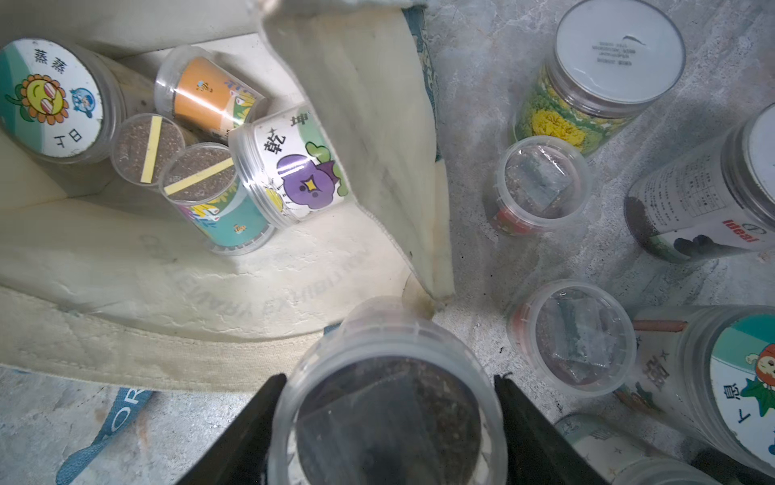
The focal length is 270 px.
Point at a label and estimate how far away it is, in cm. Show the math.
Position in the image: (214, 100)
Edges: (195, 125), (229, 74)
Apparent size = √((229 - 195)² + (125 - 74)²) = 61 px
Real size ≈ 4.8 cm
Distance from the camera = focal length · real size / apparent size = 270 · 4.8 / 61 = 21.2 cm
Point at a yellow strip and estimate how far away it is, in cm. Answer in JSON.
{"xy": [222, 165], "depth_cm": 19.4}
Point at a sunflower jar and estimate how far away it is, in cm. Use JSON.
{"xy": [614, 63], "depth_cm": 19.3}
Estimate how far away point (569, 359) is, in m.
0.180
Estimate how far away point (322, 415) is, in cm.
7.6
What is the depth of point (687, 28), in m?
0.318
